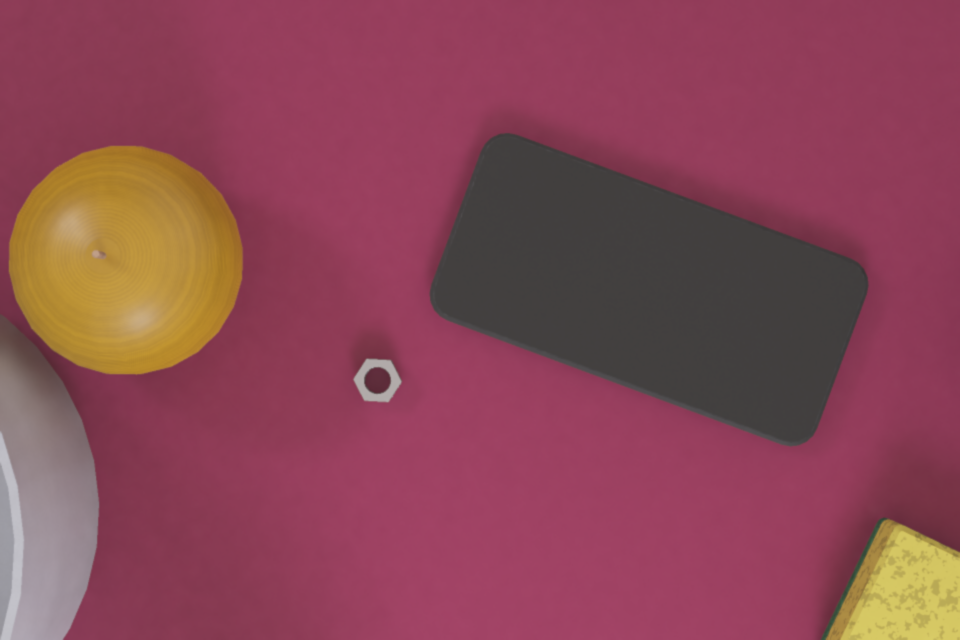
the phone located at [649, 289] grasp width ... 7.7 cm
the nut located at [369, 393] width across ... 1.8 cm
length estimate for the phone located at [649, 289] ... 15.9 cm
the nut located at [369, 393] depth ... 63.5 cm
